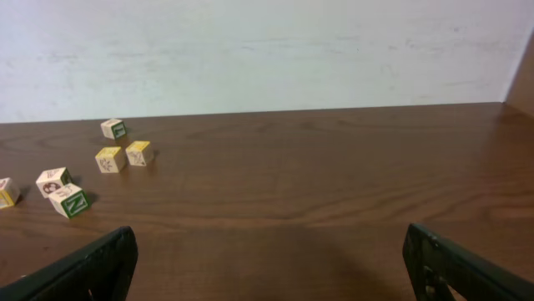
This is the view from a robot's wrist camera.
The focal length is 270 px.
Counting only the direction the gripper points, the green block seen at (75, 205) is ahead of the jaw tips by 0.211 meters.
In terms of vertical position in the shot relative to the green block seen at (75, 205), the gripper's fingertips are further down.
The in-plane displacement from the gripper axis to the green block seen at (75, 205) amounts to 0.245 meters to the left and 0.138 meters down.
